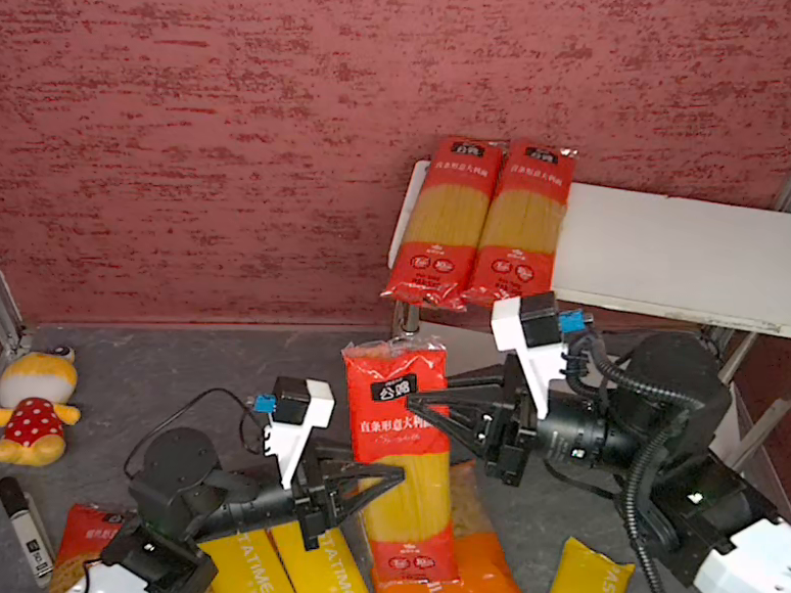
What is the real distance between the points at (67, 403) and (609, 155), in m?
0.844
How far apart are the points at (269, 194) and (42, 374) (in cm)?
41.7
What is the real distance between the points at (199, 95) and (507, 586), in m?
0.731
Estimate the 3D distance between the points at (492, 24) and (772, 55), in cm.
35.6
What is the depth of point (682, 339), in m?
0.535
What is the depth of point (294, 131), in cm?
98.3
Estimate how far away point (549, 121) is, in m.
0.969
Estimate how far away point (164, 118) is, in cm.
96.8
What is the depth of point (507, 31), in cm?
87.9
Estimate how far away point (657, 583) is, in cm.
52.6
